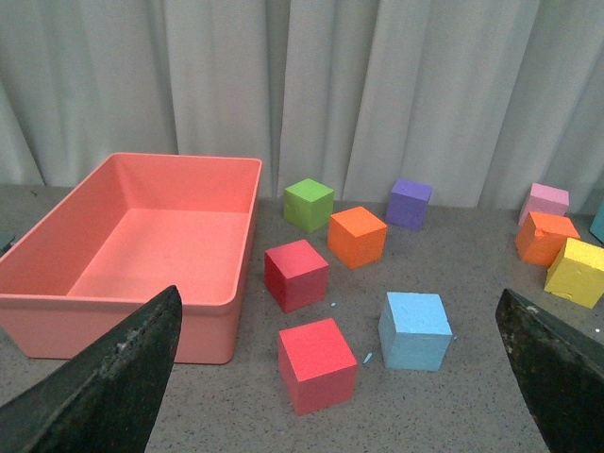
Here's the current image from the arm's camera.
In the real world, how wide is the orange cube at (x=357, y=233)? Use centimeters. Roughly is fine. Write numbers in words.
ten centimetres
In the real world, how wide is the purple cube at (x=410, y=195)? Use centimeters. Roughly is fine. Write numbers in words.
six centimetres
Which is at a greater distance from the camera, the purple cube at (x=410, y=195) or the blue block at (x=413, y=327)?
the purple cube
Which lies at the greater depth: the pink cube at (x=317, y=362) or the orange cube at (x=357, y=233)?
the orange cube
